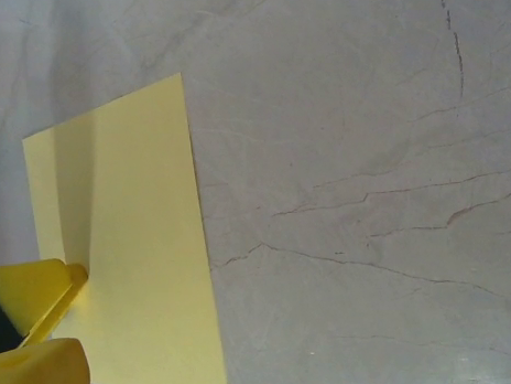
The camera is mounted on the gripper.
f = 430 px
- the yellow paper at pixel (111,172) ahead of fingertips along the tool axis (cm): 18.7
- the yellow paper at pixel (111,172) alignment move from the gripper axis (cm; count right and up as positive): -11.9, -3.6
